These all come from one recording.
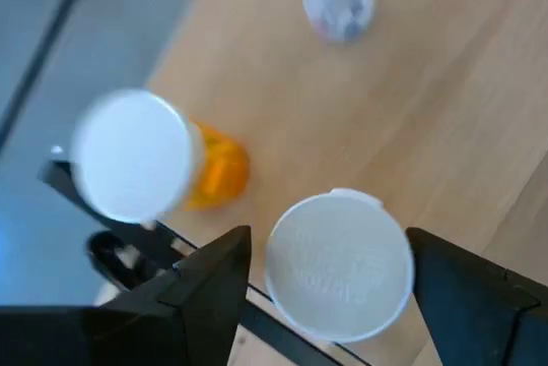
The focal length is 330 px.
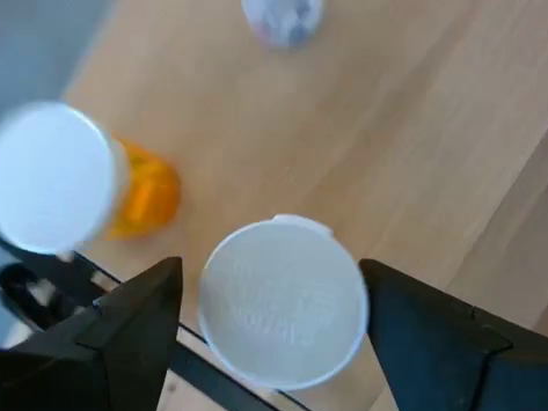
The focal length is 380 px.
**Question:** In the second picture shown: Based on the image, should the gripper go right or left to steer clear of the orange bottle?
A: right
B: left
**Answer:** A: right

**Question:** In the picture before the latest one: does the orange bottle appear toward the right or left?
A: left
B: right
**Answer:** A: left

